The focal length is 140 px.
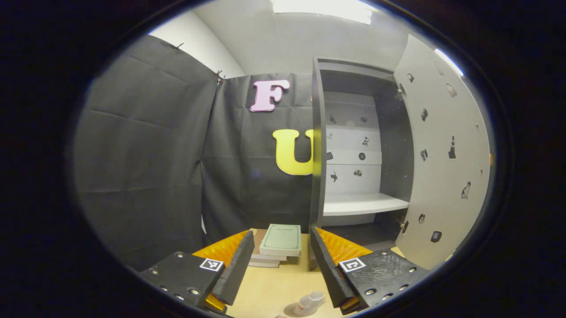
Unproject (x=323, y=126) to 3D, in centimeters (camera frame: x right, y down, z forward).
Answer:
(12.8, -12.1, 41.1)

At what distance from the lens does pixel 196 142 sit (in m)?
0.92

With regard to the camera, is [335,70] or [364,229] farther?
[364,229]

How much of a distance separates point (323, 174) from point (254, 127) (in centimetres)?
72.9

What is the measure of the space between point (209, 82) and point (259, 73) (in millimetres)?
1929

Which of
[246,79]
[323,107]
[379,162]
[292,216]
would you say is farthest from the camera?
[246,79]

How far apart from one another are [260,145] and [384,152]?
0.79 metres

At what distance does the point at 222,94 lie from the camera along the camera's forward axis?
3.436ft

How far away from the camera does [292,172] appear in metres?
0.91

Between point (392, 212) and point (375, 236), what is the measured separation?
15.4cm

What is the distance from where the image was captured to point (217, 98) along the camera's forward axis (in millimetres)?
1040

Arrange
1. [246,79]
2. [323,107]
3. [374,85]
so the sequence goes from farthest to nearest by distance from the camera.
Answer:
[246,79], [374,85], [323,107]

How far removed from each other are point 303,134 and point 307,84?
1.719 ft

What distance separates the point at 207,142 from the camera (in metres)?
0.99

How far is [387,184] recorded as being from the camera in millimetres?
570

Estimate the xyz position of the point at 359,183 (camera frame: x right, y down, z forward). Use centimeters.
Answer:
(42.0, 13.8, 66.9)

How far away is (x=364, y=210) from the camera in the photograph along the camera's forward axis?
395 millimetres

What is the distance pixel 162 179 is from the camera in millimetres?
598

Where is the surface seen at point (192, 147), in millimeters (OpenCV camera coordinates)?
(-648, -109, 872)

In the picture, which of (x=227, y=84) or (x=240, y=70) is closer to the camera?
(x=227, y=84)

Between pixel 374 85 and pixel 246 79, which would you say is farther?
pixel 246 79

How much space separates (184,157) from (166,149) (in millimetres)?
160

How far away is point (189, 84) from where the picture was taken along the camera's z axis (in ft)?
2.47
